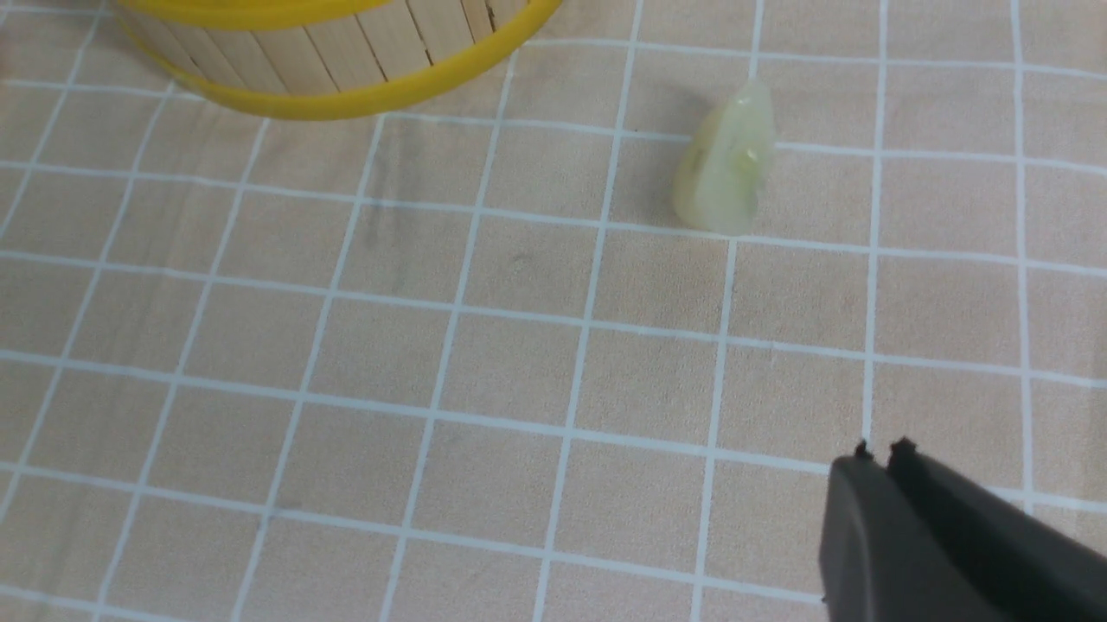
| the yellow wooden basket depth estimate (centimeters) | 30 |
